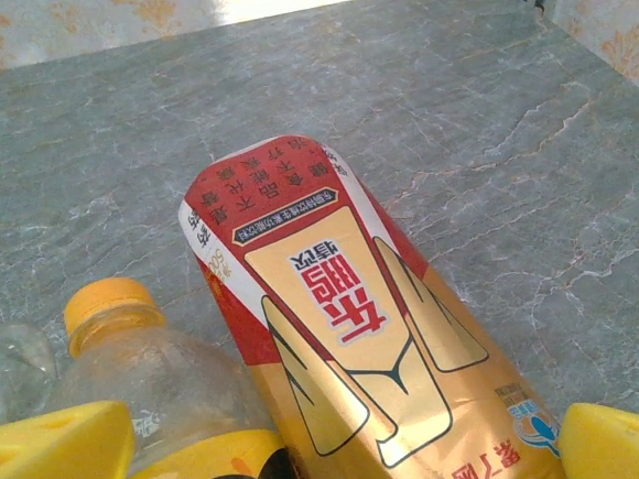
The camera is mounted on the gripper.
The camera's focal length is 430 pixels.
How far does the arm still need to advance before the fingertips are even with the red-and-gold labelled bottle at column 364, row 330?
2.0 centimeters.
How far do I shift left or right to line up with the red-and-gold labelled bottle at column 364, row 330?
Right by 0.4 centimeters.
